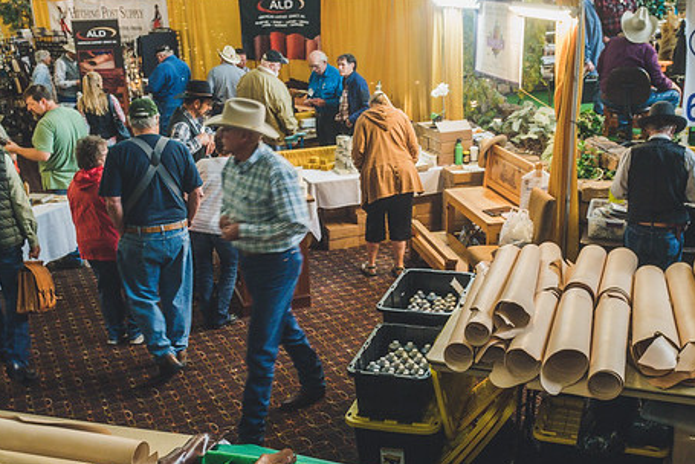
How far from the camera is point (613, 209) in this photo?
225 inches

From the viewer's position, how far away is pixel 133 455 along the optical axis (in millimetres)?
2686

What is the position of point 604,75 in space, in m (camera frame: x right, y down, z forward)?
(2.60, -1.58, 7.65)

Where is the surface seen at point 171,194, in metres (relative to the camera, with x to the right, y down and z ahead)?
(-1.11, -0.23, 4.91)

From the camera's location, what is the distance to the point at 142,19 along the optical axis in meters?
13.4

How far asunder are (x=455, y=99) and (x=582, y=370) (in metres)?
7.15

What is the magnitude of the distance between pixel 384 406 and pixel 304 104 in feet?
23.1

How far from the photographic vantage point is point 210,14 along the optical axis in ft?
44.2

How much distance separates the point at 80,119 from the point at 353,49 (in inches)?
248

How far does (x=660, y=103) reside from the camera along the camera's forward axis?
4681mm

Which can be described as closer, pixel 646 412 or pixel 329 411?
pixel 646 412

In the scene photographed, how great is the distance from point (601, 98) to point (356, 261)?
2837mm

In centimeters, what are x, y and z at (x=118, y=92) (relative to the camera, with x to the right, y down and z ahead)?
(-350, -213, 1201)

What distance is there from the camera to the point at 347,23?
12261 mm

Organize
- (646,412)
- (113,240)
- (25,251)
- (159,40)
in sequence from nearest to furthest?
1. (646,412)
2. (113,240)
3. (25,251)
4. (159,40)

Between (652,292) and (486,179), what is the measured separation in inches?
161

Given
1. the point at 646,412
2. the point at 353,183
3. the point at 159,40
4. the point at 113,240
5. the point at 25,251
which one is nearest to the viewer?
the point at 646,412

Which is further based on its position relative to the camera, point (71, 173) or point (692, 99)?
point (71, 173)

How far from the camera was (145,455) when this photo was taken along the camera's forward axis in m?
2.74

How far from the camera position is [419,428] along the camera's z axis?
12.5ft

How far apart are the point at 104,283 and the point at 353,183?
2.74 m

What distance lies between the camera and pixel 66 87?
495 inches

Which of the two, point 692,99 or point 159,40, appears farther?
point 159,40
